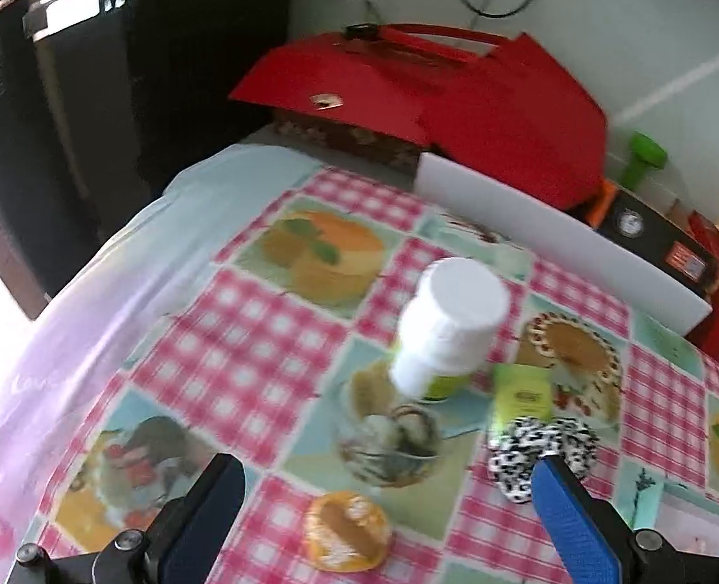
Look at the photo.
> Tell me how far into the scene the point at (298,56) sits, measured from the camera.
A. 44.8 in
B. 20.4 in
B.
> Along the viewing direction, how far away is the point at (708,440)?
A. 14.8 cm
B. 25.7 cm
B.
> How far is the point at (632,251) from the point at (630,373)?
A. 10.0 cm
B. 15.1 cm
B.
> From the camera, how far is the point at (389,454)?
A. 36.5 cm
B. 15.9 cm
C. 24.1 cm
C.
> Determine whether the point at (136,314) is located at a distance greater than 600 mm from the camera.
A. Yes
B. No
B.
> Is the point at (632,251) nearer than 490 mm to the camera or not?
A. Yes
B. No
A.
